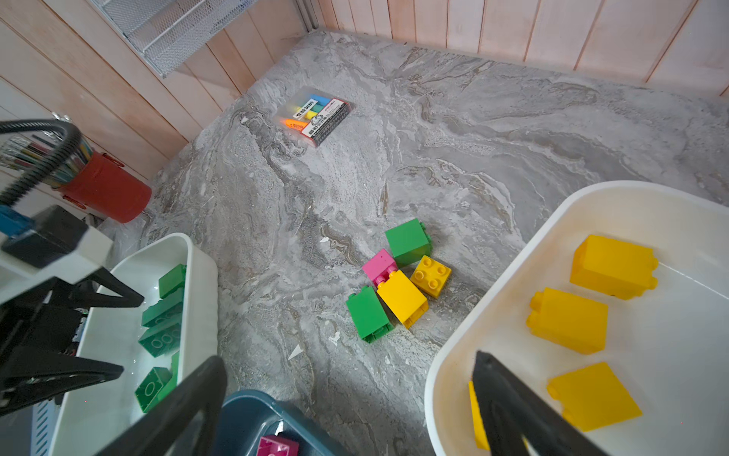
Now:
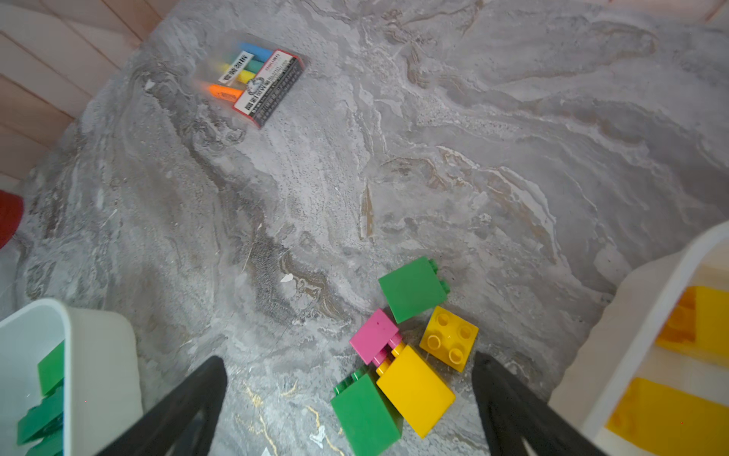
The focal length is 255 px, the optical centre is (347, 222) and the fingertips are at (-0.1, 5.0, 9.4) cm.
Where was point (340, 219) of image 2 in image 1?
[365, 204]
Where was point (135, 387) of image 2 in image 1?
[215, 303]
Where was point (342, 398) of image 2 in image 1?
[352, 300]
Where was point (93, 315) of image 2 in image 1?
[200, 249]
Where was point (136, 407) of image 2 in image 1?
[214, 314]
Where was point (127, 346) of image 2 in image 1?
[213, 277]
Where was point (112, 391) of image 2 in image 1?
[205, 297]
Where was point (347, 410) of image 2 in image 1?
[355, 306]
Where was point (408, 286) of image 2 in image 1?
[403, 235]
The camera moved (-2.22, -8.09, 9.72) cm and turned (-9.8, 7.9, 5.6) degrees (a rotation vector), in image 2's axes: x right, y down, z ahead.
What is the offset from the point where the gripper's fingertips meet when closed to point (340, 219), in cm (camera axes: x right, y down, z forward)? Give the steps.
In image 1: (365, 204)
Lens distortion: small
Without the rotation = (365, 204) rotated by (9.8, -7.9, -5.6) degrees = (326, 159)
Shift in y = 159 - 219 = -60 px
Pixels from centre = 159 - 222 = -63 px
Depth = (focal length * move down - pixels from centre * move ahead) / shift = (255 * (-8.09) - (-63) * 9.72) / (-60) = (-2062.95 - (-612.36)) / (-60) = -1450.59 / (-60) = 24.2 cm
Right of the camera = (x - centre x) * depth / focal length = (340 - 347) * 24.2 / 255 = -0.7 cm
Down from the camera = (y - centre y) * depth / focal length = (219 - 222) * 24.2 / 255 = -0.3 cm
From the fingertips = (right, down, depth) - fingertips = (-0.7, -0.3, 24.2) - (-0.1, 5.0, 9.4) = (-0.6, -5.3, 14.8) cm
Between the fingers? no
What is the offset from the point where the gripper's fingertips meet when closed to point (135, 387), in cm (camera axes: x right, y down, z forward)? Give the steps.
In image 1: (215, 303)
Lens distortion: small
Without the rotation = (215, 303) rotated by (9.8, -7.9, -5.6) degrees = (181, 276)
Shift in y = 276 - 387 = -111 px
Pixels from centre = 276 - 222 = 54 px
Depth = (focal length * move down - pixels from centre * move ahead) / shift = (255 * (-8.09) - 54 * 9.72) / (-111) = (-2062.95 - 524.88) / (-111) = -2587.83 / (-111) = 23.3 cm
Right of the camera ≈ -19.3 cm
Down from the camera ≈ 14.1 cm
From the fingertips = (right, down, depth) - fingertips = (-19.3, 14.1, 23.3) - (-0.1, 5.0, 9.4) = (-19.2, 9.1, 13.9) cm
Between the fingers? no
